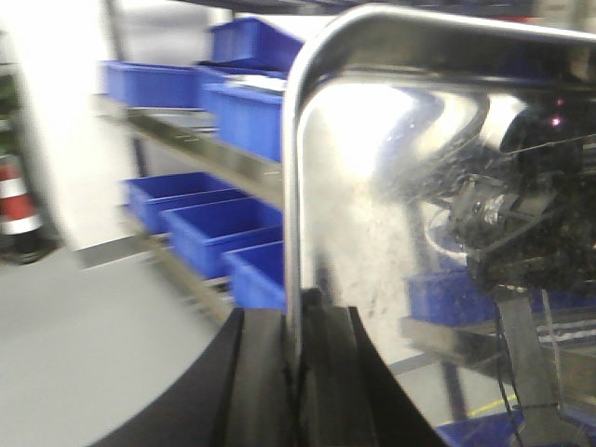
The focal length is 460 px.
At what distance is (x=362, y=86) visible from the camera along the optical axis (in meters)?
0.170

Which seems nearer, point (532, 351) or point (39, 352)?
point (532, 351)

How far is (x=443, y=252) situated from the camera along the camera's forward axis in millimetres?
185

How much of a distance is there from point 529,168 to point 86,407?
5.474ft

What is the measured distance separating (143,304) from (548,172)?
2013 millimetres

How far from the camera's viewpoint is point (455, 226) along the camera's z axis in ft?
0.601

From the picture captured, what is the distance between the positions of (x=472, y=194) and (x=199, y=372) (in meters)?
0.136

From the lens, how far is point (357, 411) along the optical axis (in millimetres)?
78

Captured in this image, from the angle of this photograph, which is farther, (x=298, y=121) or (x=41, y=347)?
(x=41, y=347)

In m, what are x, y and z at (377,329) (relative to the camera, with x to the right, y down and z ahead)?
(0.036, 0.051, 0.186)

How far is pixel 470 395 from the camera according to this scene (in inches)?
8.98

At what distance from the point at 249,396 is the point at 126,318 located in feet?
6.578

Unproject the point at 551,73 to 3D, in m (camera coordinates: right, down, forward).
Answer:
(0.118, -0.057, 0.208)

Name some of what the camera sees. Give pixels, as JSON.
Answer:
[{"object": "mirror-shiny silver tray", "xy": [372, 186]}]

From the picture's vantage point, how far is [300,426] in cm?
8.5

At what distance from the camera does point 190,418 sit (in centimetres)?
7.3

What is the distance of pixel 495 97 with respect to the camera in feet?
0.636

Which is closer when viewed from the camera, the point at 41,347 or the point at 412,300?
the point at 412,300
